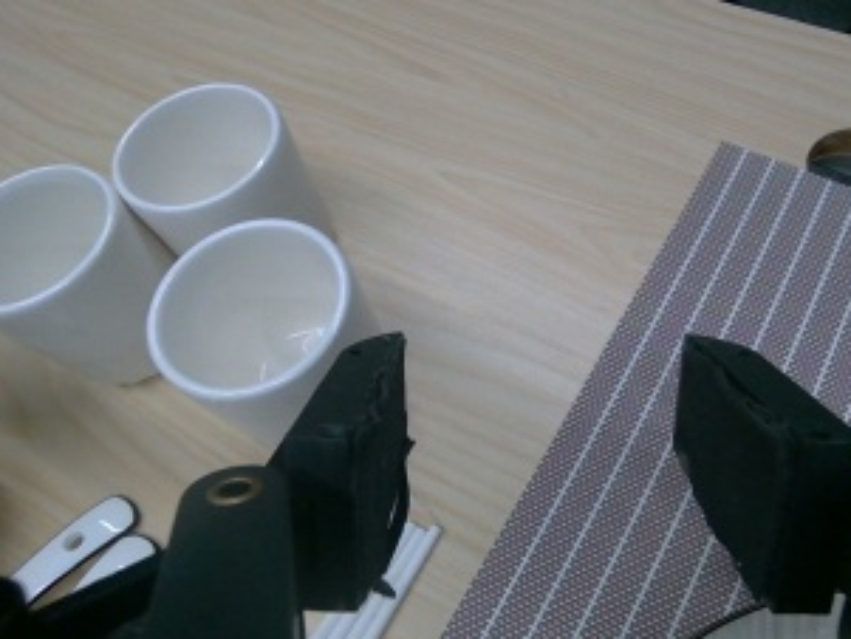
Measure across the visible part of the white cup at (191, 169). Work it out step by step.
True size ≈ 6.3 cm
Edge pixels: (114, 178), (296, 157)
Size in pixels = √((296 - 114)² + (178 - 157)²) = 183 px
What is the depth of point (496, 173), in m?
0.289
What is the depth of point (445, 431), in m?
0.232
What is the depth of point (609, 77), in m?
0.312
